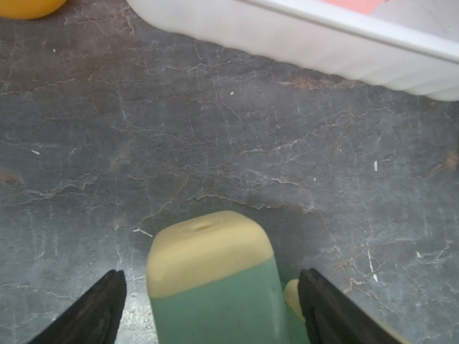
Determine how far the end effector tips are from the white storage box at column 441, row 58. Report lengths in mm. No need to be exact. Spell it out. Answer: One hundred seventy-eight millimetres.
